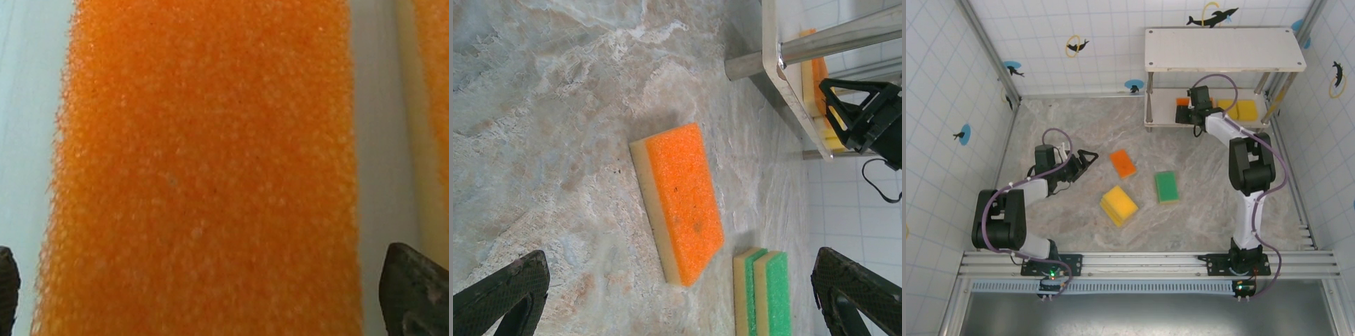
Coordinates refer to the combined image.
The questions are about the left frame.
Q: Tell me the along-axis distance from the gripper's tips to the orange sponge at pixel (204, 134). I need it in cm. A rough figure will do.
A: 2 centimetres
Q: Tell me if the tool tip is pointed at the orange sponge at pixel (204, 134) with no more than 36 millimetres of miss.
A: yes
